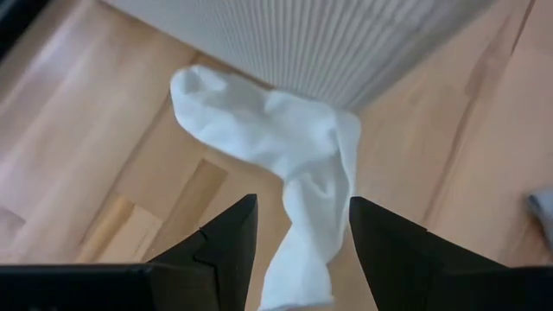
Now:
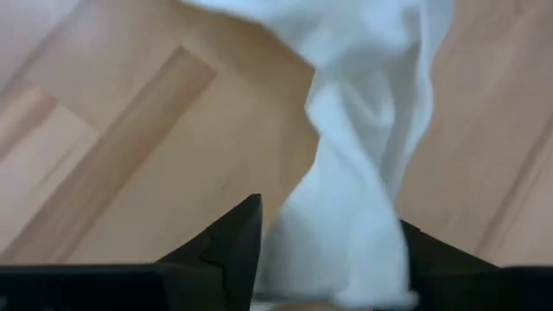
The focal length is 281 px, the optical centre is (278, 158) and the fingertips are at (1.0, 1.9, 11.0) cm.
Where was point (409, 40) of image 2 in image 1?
[334, 149]
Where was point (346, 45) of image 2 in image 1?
[299, 159]
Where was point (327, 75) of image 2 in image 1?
[290, 178]
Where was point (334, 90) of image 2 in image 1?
[294, 183]
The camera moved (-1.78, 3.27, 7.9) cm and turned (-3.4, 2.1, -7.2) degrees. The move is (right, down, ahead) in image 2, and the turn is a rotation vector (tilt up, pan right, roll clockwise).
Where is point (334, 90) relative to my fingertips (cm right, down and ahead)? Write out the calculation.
Match in image 1: (294, 183)
Lens distortion: small
Corrected for the turn = (294, 183) rotated by (3.4, -2.1, 7.2) degrees = (281, 167)
Parallax in y = 167 − 90 = 77 px
Pixels from centre = 167 − 158 = 9 px
Depth = (focal length × move down − pixels from centre × move ahead) ÷ parallax = (281 × 3.27 − 9 × 7.9) ÷ 77 = (918.87 − 71.1) ÷ 77 = 847.77 ÷ 77 = 11.0 cm
Right of the camera = (x − centre x) × depth ÷ focal length = (334 − 278) × 11.0 ÷ 281 = 2.2 cm
Down from the camera = (y − centre y) × depth ÷ focal length = (90 − 158) × 11.0 ÷ 281 = -2.7 cm
From the fingertips = (right, down, depth) − fingertips = (2.2, -2.7, 11.0) − (1.0, 1.9, 11.0) = (1.2, -4.6, 0.0) cm
Is that point where the fingertips would close? no
